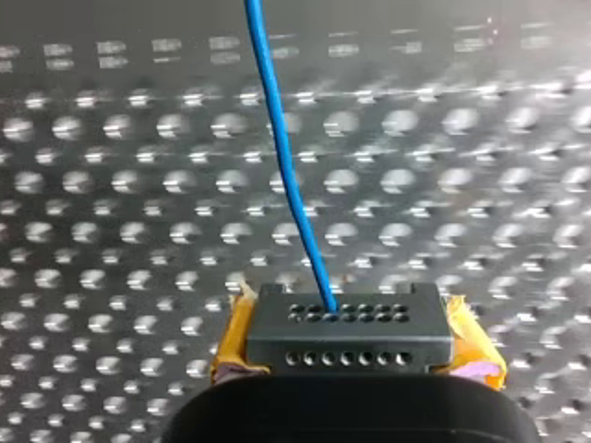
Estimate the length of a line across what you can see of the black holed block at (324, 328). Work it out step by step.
True size: about 4.1 cm
Opposite edges: (248, 328), (449, 328)
Size in pixels = 449 - 248 = 201 px
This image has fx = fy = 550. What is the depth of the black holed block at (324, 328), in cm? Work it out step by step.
Distance from the camera = focal length * true size / size in pixels = 550 * 4.1 / 201 = 11.2 cm
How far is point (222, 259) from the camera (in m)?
0.21
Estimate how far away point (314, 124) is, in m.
0.19
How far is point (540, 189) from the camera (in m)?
0.19
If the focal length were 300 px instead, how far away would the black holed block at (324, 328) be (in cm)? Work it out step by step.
Distance from the camera = focal length * true size / size in pixels = 300 * 4.1 / 201 = 6.1 cm
